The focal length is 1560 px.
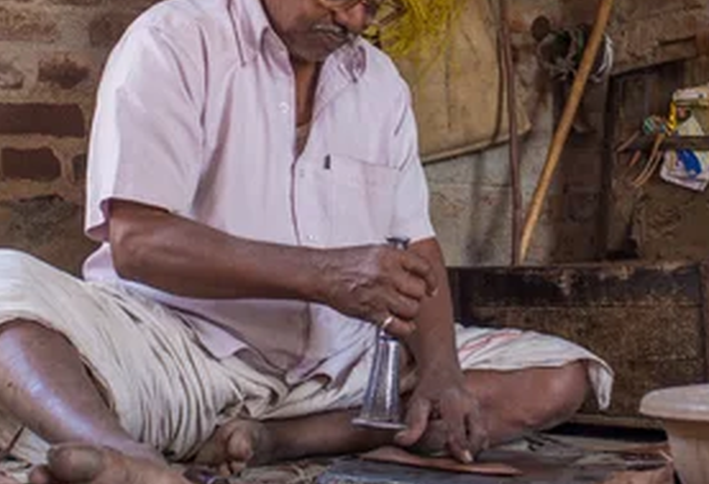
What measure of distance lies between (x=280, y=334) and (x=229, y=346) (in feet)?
0.39

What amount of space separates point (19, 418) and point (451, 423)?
2.70 ft

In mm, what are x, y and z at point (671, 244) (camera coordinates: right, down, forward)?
(975, 8, 4768)

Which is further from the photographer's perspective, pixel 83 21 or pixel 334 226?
pixel 83 21

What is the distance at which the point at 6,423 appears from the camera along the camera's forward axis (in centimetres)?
296

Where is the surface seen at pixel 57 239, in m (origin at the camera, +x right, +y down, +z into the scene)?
(-0.78, -0.01, 4.17)

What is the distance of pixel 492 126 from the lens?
16.1 ft

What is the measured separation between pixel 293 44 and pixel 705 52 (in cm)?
192

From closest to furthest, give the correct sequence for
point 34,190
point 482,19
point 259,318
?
point 259,318 → point 34,190 → point 482,19

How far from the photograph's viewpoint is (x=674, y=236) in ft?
15.6

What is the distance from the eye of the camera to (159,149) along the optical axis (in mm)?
2956

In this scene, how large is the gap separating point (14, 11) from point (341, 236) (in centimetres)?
131

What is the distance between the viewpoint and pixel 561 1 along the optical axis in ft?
17.0

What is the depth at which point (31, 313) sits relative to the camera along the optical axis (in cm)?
277

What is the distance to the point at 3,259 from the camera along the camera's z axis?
294 cm

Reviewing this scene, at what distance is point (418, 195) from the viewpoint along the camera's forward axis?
138 inches

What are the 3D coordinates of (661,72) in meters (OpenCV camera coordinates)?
(0.97, -0.53, 4.86)

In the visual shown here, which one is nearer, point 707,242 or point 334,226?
point 334,226

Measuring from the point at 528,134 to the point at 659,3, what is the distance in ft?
1.95

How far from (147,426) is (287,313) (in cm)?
42

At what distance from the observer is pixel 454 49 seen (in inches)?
190

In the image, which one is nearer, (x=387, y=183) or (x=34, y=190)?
(x=387, y=183)

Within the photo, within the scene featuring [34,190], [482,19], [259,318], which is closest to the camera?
[259,318]
